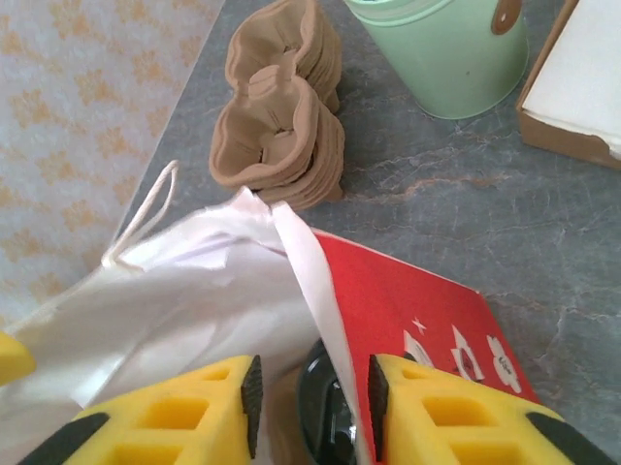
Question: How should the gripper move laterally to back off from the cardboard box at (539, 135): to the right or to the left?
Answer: Left.

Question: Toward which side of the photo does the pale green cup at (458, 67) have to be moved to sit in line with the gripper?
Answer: Left.

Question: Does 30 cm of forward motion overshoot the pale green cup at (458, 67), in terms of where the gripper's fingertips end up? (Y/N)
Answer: Y.

